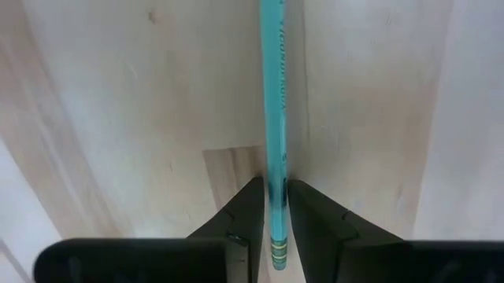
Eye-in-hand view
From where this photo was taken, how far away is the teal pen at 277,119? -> Somewhere near 0.088 m.
